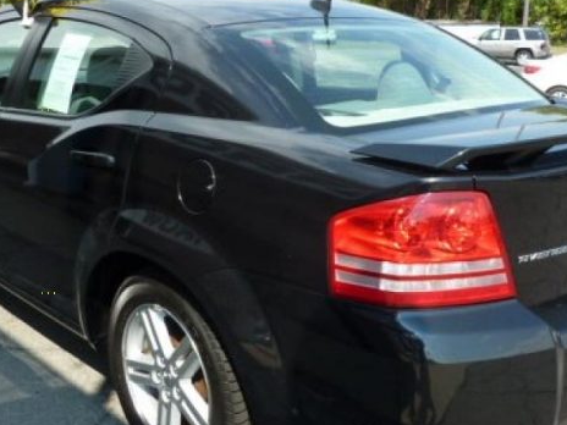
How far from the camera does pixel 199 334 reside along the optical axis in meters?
2.27

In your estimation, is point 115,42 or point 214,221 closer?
point 214,221

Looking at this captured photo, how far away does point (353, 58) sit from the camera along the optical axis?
2740 mm

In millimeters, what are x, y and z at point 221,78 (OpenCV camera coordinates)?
(-191, -415, 2359)

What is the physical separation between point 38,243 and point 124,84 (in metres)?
0.79

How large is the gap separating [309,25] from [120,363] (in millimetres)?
1420

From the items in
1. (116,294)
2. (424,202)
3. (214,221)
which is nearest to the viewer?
(424,202)

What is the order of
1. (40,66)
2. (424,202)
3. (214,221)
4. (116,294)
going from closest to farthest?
(424,202) < (214,221) < (116,294) < (40,66)

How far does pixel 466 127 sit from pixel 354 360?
86cm

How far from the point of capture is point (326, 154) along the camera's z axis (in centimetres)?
201

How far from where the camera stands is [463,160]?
1.83m

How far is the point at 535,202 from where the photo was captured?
6.40 feet

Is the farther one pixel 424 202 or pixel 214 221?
pixel 214 221

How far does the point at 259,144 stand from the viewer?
213 cm

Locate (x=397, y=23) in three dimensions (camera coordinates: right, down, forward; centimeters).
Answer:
(48, -80, 323)

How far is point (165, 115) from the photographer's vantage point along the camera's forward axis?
2439 millimetres

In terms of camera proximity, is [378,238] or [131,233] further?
[131,233]

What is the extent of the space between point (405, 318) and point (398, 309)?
1.1 inches

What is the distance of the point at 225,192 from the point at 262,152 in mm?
161

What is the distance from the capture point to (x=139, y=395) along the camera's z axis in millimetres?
2651

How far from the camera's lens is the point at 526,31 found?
29619 mm

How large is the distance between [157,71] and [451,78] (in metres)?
1.11

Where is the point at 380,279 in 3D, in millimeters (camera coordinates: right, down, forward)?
(239, 164, 1859)
